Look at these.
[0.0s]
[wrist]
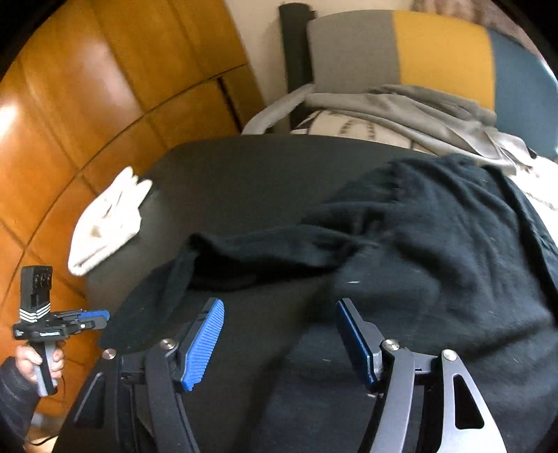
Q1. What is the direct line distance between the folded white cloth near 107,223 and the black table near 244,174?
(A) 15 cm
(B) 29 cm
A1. B

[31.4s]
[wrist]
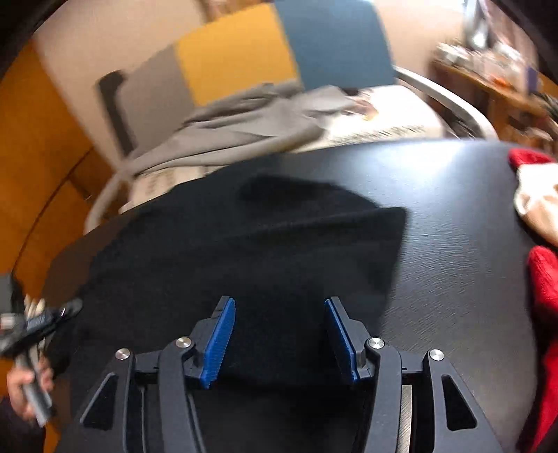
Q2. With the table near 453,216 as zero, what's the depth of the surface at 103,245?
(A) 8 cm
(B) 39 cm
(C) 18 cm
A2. C

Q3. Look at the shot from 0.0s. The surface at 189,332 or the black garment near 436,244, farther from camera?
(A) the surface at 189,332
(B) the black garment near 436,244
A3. B

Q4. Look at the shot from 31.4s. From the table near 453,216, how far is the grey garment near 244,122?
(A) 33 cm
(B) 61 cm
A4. B

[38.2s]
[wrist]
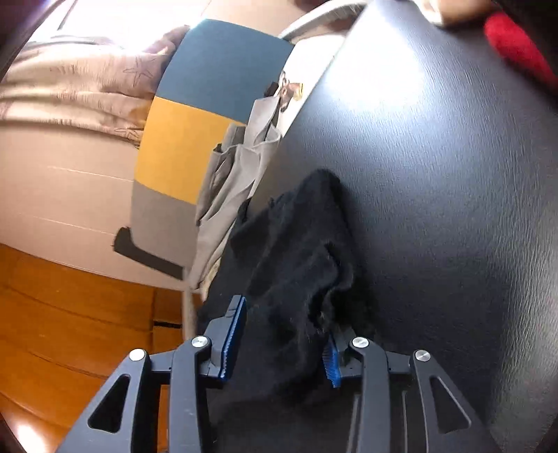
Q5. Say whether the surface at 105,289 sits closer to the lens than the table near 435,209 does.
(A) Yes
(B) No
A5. B

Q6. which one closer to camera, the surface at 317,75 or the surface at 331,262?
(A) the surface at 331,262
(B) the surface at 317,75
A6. A

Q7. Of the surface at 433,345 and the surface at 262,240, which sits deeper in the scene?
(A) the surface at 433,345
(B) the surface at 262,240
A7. B

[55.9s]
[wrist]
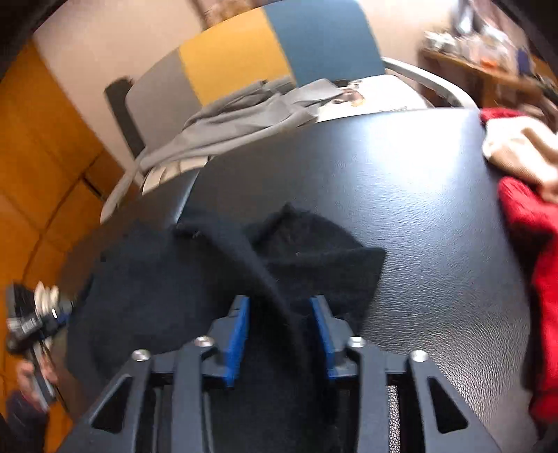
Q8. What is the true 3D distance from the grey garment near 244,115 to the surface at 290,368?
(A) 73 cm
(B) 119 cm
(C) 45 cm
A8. A

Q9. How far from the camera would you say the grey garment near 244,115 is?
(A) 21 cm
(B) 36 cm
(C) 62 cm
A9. C

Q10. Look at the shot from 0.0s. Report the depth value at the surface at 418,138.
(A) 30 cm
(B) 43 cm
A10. B

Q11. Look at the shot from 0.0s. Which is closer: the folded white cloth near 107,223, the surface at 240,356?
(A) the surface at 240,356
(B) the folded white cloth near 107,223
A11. A

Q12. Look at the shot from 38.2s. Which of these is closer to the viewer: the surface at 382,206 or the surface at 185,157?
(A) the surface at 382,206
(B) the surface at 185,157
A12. A

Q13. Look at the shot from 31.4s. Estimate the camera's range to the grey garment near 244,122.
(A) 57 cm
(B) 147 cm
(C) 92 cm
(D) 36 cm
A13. A

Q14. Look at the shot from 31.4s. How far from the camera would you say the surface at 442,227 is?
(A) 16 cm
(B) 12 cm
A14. A

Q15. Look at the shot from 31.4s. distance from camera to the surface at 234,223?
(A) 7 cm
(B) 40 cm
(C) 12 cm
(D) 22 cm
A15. D

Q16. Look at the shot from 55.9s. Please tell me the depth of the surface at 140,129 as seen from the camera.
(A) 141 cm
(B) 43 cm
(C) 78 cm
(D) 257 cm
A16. C

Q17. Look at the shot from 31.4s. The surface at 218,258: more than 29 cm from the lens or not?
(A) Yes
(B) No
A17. B

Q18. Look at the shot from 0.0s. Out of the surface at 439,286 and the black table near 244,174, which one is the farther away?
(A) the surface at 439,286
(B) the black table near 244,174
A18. B

